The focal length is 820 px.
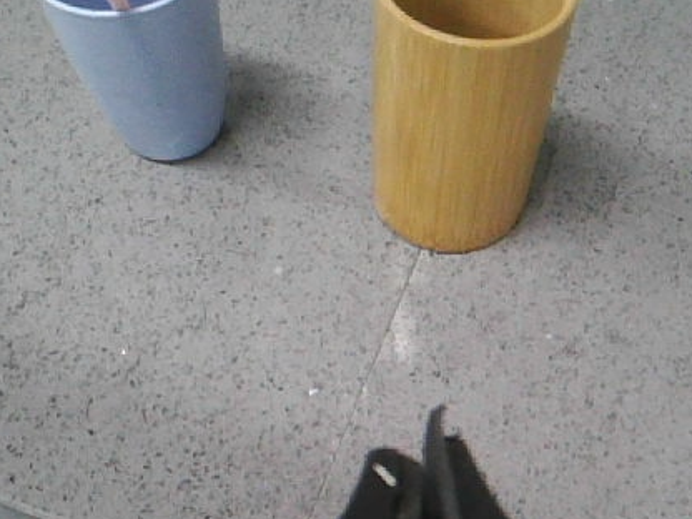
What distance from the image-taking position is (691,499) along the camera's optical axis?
0.331m

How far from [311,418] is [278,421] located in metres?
0.014

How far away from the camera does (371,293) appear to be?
396 millimetres

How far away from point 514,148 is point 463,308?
0.082 metres

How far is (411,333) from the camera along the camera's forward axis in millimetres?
382

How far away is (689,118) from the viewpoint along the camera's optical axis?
0.458m

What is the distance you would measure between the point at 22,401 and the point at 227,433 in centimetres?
9.1

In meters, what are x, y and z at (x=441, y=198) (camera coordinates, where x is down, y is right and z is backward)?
(-0.028, 0.044, -0.375)

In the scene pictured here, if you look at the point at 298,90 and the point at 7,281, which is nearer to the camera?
the point at 7,281

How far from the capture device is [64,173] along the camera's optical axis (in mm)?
445

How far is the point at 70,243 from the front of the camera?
418mm

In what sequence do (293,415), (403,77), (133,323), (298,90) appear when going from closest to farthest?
(403,77) → (293,415) → (133,323) → (298,90)

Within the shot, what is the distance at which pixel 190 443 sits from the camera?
0.355 metres

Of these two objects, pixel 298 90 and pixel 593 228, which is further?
pixel 298 90

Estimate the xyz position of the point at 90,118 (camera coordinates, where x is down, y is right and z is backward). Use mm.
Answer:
(-77, -140, -468)

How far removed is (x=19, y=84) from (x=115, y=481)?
252mm

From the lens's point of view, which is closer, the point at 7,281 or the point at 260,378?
the point at 260,378

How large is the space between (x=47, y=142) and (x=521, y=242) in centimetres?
25.9

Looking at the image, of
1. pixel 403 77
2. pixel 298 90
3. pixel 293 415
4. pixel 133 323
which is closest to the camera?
pixel 403 77

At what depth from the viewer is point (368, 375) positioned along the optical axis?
370 millimetres

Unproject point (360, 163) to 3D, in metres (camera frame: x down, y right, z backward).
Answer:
(-0.052, 0.008, -0.444)

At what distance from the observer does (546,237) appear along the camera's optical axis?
1.352ft

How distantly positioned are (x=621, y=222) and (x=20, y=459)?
0.303 m
